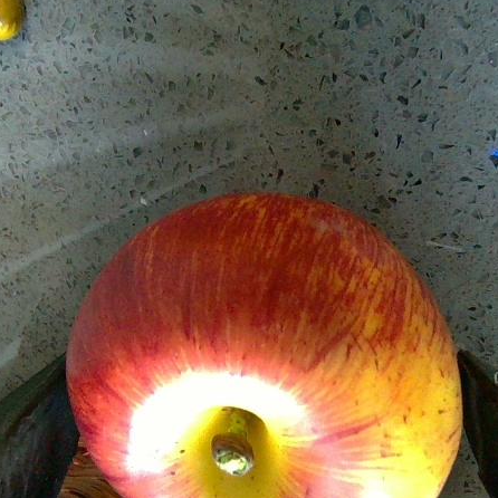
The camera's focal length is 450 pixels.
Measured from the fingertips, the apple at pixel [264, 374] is 4.1cm away.
